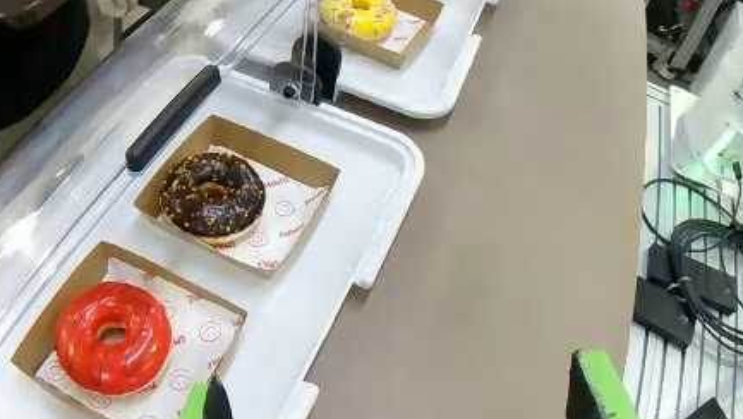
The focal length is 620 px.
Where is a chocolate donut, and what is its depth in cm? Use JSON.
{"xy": [213, 193], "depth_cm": 53.6}
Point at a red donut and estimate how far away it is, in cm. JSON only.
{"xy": [122, 368], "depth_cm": 42.1}
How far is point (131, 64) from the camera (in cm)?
41.6
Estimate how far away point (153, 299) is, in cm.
46.5
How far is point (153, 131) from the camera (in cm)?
34.4
